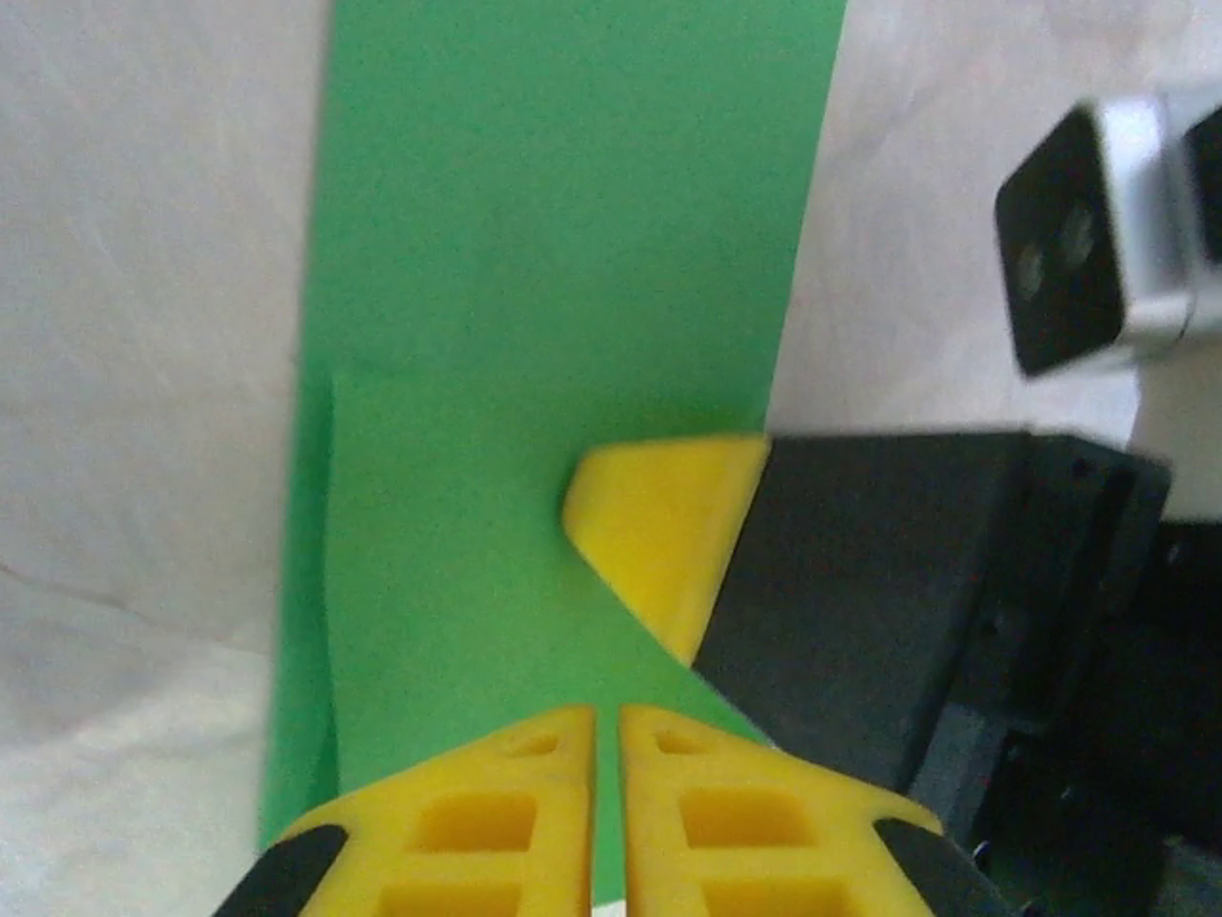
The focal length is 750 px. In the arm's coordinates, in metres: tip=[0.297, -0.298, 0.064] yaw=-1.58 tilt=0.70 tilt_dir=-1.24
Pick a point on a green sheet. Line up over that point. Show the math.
Green sheet: pixel (562, 191)
Going straight down, the gripper lands at: (440, 620)
Error right in the image ≈ 0.024 m
Error up in the image ≈ 0.070 m
Image right, in the arm's axes = (cos(yaw), sin(yaw)) = (cos(-1.58), sin(-1.58)) = (-0.009, -1.000)
Image up, in the arm's axes = (-sin(yaw), cos(yaw)) = (1.000, -0.009)
Move = error right · image right + error up · image up = 0.024 · (-0.009, -1.000) + 0.070 · (1.000, -0.009) = (0.070, -0.025) m
New position = tip + move = (0.297, -0.298) + (0.070, -0.025) = (0.367, -0.323) m
Length of the move = √(0.070² + (-0.025)²) = 0.074 m
Lined up to begin with (within 0.02 m)? 0.074 ≥ 0.02, so no
